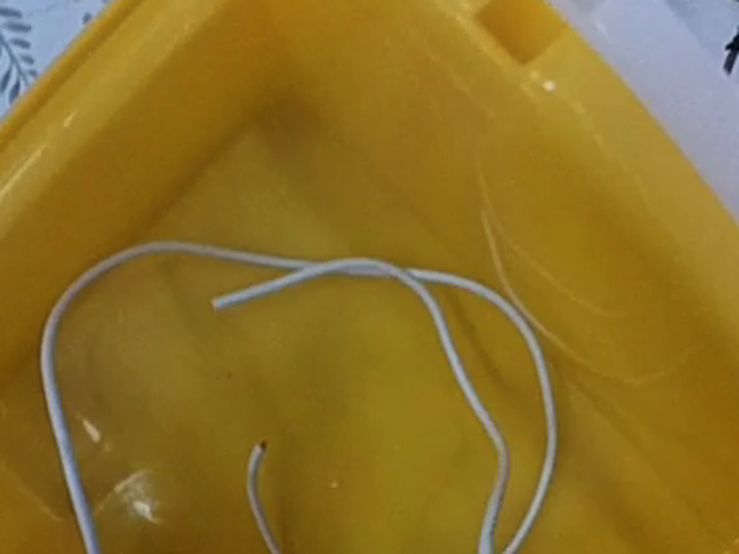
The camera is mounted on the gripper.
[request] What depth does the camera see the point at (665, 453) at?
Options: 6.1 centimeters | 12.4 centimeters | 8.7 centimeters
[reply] 12.4 centimeters
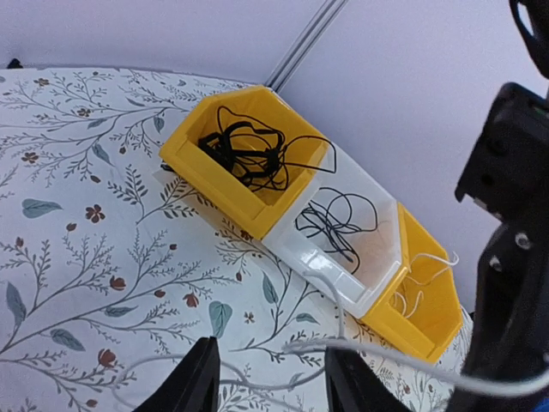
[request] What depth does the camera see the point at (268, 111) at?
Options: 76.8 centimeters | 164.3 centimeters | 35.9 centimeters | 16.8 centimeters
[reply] 35.9 centimeters
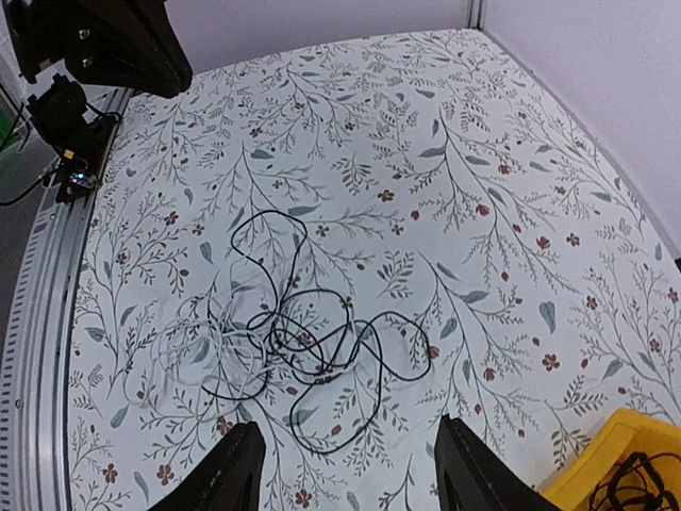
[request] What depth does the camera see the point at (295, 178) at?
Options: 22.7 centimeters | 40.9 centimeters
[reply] 40.9 centimeters
